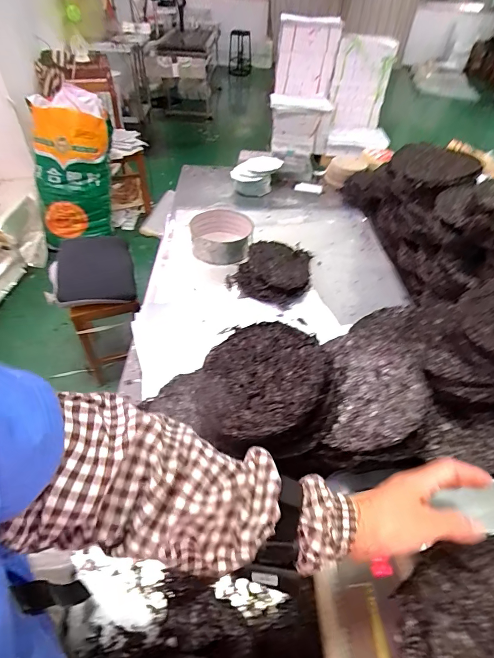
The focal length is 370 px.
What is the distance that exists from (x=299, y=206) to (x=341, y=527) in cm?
136.2

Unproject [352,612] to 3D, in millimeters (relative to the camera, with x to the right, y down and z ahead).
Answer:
(117, 316, 414)

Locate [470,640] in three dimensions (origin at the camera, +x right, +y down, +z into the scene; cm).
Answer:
(17.6, 24.6, 29.3)

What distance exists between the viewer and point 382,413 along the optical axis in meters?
0.539

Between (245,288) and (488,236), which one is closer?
(488,236)

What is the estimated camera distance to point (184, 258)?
1.183 metres

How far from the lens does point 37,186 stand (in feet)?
6.558

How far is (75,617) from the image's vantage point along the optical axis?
558 millimetres

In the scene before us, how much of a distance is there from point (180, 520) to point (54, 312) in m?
1.808

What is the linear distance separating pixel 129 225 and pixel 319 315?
5.835 ft

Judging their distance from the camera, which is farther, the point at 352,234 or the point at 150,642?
the point at 352,234

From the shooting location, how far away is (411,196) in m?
0.985

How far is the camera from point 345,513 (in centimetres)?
31.9

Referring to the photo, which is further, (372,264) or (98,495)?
(372,264)

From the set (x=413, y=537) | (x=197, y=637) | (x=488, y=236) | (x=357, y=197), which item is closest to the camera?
(x=413, y=537)

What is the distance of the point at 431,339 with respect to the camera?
0.640m

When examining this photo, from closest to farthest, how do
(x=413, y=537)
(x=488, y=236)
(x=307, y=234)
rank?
(x=413, y=537) → (x=488, y=236) → (x=307, y=234)

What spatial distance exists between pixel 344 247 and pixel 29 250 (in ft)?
6.025

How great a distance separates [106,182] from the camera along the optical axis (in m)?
2.005

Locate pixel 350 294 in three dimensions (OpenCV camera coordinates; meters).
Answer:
(0.307, -0.103, 1.105)

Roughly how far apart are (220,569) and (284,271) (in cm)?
83.7

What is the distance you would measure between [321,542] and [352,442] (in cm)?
25.0

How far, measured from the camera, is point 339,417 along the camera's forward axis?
557 millimetres
